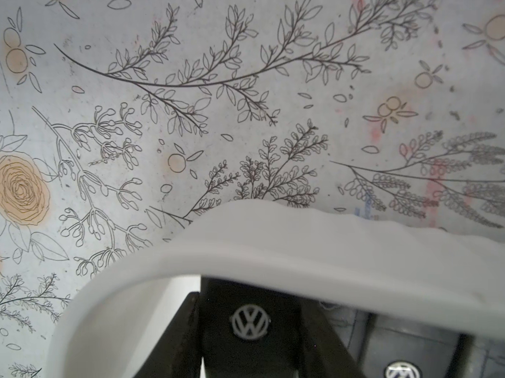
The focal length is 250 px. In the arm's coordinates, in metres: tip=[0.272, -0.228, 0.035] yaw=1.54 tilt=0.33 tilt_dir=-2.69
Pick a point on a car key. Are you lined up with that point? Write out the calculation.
Car key: at (250, 347)
Spot straight below the gripper: (245, 300)
Gap right in the picture ≈ 0.004 m
Gap up in the picture ≈ 0.001 m
Picture right, in the arm's axes = (cos(yaw), sin(yaw)) = (cos(1.54), sin(1.54)) = (0.031, 1.000)
Picture up, in the arm's axes = (-sin(yaw), cos(yaw)) = (-1.000, 0.031)
Move = gap right × picture right + gap up × picture up = 0.004 × (0.031, 1.000) + 0.001 × (-1.000, 0.031) = (-0.001, 0.004) m
Goal = tip + move = (0.272, -0.228) + (-0.001, 0.004) = (0.271, -0.224) m
Distance to move = √((-0.001)² + 0.004²) = 0.004 m
Lined up (within 0.02 m)? 0.004 < 0.02, so yes
